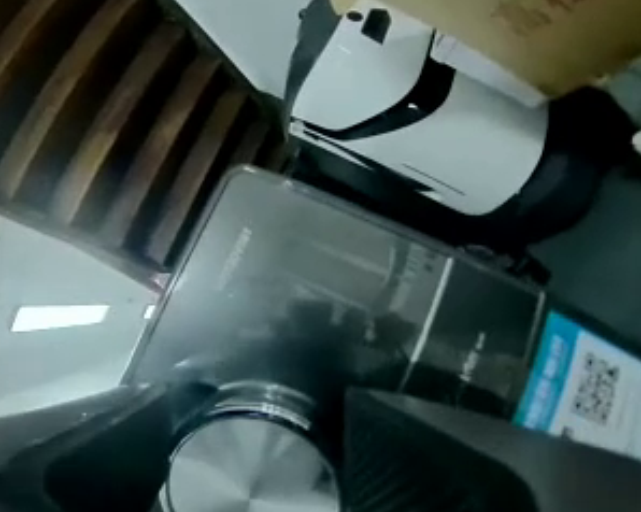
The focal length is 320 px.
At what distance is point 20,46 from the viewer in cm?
74.7

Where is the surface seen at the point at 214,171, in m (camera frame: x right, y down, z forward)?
(-0.618, -0.504, 1.794)

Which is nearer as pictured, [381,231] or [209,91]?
[381,231]

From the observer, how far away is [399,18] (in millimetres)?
907

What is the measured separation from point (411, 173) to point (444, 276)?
1071 millimetres

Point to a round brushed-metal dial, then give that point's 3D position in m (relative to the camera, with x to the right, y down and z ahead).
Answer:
(246,489), at (-0.019, 0.071, 0.085)

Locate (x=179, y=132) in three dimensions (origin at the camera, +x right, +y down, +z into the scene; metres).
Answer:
(-0.711, -0.643, 1.489)

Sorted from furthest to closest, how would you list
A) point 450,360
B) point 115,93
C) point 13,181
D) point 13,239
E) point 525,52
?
point 13,239 > point 115,93 > point 13,181 > point 525,52 > point 450,360

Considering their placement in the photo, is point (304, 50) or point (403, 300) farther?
point (304, 50)

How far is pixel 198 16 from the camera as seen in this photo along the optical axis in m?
1.379

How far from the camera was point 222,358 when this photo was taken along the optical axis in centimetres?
11.9

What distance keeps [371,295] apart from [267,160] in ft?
7.065

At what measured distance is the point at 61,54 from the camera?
96.2 centimetres

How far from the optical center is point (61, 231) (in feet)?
3.589

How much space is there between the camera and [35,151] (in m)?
0.928

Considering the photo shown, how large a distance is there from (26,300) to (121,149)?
1660 mm

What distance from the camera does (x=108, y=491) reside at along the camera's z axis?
0.057 metres

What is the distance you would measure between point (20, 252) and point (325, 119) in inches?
84.84
